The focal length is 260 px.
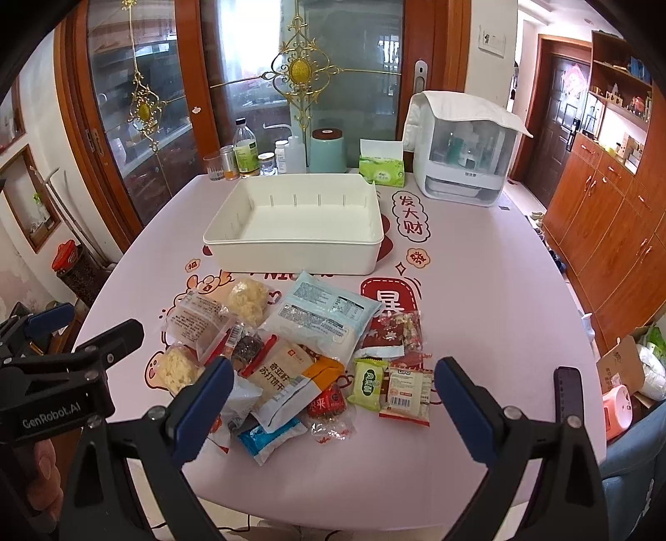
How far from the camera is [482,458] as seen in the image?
0.061 metres

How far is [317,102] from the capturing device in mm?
627

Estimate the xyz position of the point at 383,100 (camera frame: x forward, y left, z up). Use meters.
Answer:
(0.606, -0.149, 0.558)

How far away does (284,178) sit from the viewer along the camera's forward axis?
55.0 cm

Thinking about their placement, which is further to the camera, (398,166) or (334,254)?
(398,166)

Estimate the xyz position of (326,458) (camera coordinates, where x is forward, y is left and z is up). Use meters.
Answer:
(0.266, 0.009, -0.214)

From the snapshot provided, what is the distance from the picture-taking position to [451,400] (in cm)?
9.2

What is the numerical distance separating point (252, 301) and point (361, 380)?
0.203 meters

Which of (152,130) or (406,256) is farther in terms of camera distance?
(152,130)

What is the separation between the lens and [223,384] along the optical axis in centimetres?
9.9

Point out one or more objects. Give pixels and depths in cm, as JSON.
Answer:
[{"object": "dark red candy bag", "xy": [393, 333], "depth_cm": 34.2}, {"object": "small green packet", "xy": [369, 383], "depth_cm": 31.6}]

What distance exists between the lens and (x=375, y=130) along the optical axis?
0.689 m

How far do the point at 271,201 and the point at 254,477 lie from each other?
577 millimetres

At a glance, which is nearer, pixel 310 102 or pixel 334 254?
pixel 334 254

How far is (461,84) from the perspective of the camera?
49.0 centimetres

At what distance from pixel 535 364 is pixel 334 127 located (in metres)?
0.812

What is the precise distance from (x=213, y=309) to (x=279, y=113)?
0.649 m

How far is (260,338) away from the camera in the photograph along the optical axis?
37.8cm
